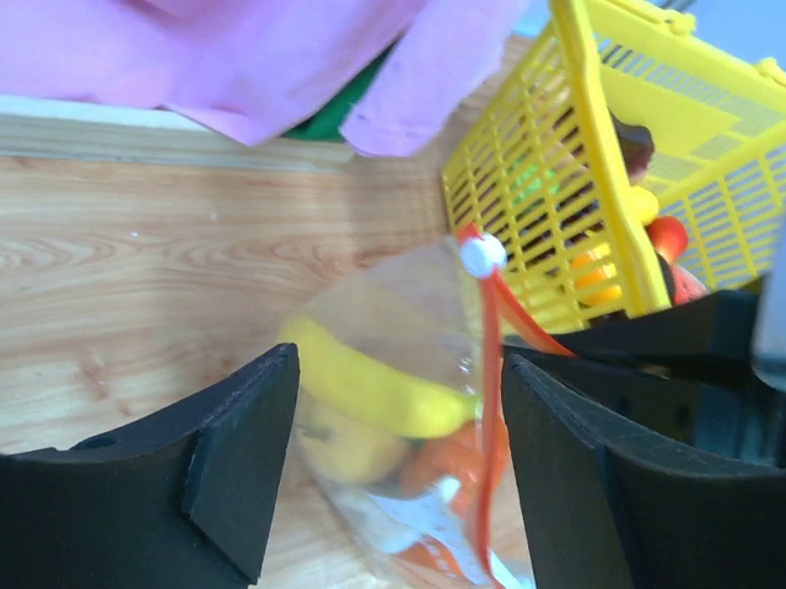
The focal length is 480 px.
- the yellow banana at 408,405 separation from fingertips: 12.3 centimeters.
